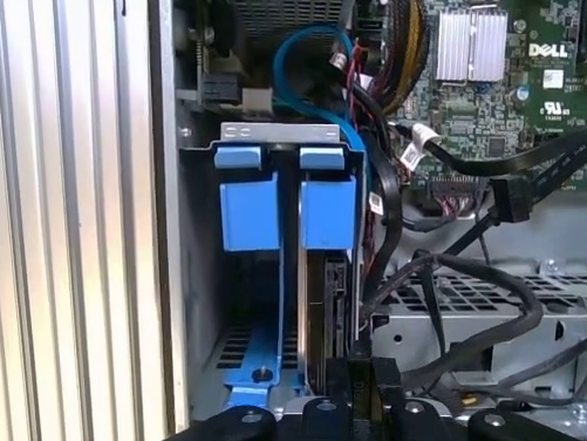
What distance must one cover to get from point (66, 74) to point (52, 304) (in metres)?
0.164

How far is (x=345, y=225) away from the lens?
0.178 meters

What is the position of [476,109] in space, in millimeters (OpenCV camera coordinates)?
(121, -74, 302)

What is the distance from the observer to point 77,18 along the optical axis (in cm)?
32.1

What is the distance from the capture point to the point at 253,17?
20.7 cm

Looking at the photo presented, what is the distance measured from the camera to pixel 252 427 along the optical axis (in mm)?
103

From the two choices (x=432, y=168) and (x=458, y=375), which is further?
(x=432, y=168)

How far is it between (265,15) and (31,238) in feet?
0.799

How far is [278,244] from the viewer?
7.06 inches

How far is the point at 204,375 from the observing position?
22.1 cm

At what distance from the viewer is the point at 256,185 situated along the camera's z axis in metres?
0.176

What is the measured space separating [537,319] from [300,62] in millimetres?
189

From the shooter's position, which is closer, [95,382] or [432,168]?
[432,168]

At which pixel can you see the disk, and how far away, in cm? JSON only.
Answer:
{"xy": [323, 299], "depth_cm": 18.7}

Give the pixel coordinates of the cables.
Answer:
[523, 287]

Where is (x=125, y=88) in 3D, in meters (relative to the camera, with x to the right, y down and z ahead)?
(-0.115, -0.091, 0.327)

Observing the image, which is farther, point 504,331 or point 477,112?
point 477,112

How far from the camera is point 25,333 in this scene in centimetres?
35.0

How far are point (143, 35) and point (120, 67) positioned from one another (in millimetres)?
27
